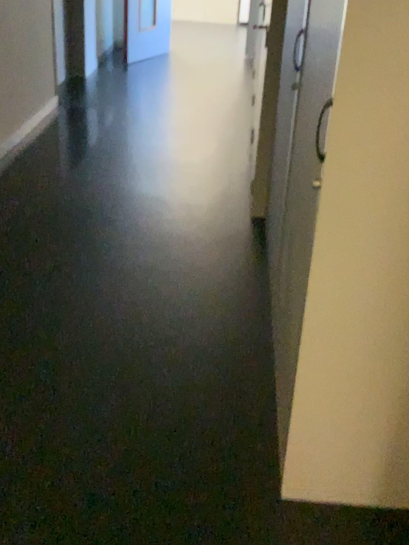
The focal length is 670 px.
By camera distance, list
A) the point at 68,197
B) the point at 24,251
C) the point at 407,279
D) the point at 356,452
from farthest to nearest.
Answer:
the point at 68,197 > the point at 24,251 > the point at 356,452 > the point at 407,279

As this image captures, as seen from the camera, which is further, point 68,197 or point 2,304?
point 68,197

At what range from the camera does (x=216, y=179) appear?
4.16 m

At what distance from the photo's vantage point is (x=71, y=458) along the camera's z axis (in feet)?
6.85

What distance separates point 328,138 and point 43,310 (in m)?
1.65

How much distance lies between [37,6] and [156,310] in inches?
116

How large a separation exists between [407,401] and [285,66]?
1.72 meters

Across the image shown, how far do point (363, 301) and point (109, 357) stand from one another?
1.18 meters

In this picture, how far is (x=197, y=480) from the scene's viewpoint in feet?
6.70

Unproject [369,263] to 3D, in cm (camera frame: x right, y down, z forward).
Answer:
(39, -2, 159)

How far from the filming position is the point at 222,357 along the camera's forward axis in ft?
8.42

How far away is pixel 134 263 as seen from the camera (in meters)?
3.18

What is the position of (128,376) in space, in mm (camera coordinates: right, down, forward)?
(-273, 372, 2442)

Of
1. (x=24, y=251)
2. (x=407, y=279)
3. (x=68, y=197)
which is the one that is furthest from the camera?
(x=68, y=197)

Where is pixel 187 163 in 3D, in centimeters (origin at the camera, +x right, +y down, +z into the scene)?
(-11, -71, 438)

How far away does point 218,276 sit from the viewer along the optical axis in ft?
10.2

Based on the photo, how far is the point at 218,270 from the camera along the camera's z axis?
3161 mm

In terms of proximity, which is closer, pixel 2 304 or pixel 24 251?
pixel 2 304

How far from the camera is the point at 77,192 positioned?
3917 millimetres

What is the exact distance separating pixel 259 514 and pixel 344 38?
130cm

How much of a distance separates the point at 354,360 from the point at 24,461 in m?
1.04

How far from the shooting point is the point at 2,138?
4.27m
